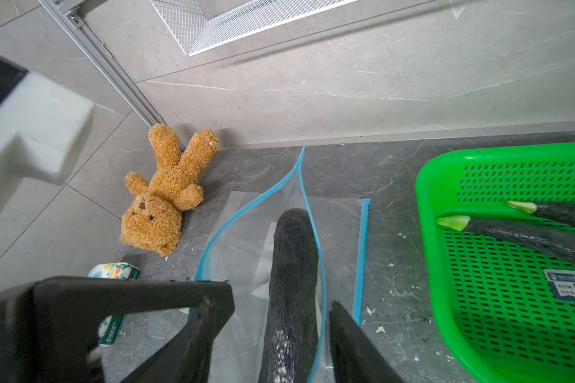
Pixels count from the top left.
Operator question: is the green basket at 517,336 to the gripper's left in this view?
no
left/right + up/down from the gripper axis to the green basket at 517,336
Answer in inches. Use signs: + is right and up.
(11, -7)
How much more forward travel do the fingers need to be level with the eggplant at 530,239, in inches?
6
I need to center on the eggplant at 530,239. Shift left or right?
right
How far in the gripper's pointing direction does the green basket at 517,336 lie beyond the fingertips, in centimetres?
10
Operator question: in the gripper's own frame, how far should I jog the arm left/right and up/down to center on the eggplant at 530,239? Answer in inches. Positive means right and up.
(13, -4)
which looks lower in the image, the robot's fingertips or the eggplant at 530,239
the robot's fingertips
